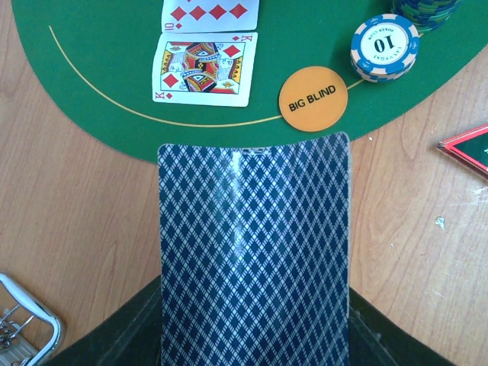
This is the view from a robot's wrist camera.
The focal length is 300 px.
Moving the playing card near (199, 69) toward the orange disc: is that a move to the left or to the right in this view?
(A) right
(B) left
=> A
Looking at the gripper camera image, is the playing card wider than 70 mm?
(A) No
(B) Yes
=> A
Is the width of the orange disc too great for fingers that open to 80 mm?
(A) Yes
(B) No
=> B
